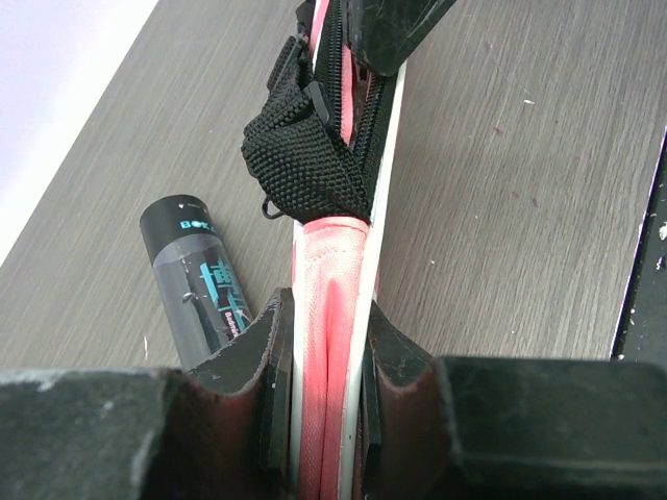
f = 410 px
Which is at less depth: the spot at (x=592, y=170) or the spot at (x=139, y=109)?
spot at (x=592, y=170)
Which is at less depth: the spot at (x=152, y=74) or the spot at (x=317, y=385)?
spot at (x=317, y=385)
Camera-to-spot at (x=542, y=114) range in millimeters?
331
Checking: how far is the spot at (x=193, y=219) from my camera right now in millimeters?
372
please estimate depth for the spot at (x=533, y=108)
Measure in millimeters.
336
need distance the spot at (x=193, y=219) to the spot at (x=542, y=114)
Measure in millimeters.
312
how far the spot at (x=592, y=170) from the spot at (x=317, y=385)
Measure in millimeters.
300
